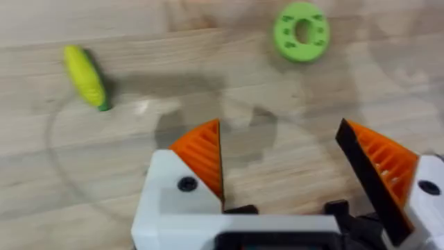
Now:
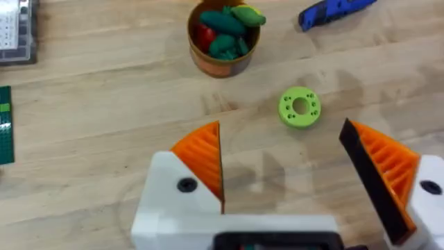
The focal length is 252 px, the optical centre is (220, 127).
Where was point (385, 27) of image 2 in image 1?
out of view
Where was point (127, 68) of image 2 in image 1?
out of view
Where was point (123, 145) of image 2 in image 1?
[48, 67]
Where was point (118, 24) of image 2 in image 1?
out of view
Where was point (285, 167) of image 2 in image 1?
[274, 111]
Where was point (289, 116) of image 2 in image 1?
[288, 45]
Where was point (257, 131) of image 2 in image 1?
[244, 62]
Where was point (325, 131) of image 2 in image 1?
[328, 69]
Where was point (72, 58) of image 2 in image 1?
out of view
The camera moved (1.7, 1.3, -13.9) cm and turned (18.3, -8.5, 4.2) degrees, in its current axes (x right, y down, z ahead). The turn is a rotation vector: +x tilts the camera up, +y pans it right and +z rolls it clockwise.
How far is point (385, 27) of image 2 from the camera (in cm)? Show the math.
Match in image 1: out of view, so can't triangulate
Depth ≈ 62.5 cm
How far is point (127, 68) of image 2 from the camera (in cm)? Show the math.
Match in image 1: out of view, so can't triangulate
Depth ≈ 55.6 cm
